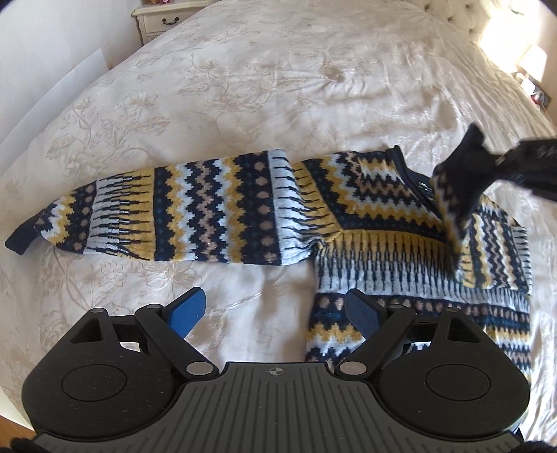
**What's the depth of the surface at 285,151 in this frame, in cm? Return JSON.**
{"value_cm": 33.9}

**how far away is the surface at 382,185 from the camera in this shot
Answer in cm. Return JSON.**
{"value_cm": 32.6}

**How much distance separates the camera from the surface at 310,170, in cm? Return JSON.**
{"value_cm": 32.8}

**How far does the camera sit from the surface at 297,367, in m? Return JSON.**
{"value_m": 0.063}

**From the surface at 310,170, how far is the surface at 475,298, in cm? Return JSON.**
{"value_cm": 28.4}

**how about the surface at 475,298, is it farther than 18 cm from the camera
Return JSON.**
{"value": true}

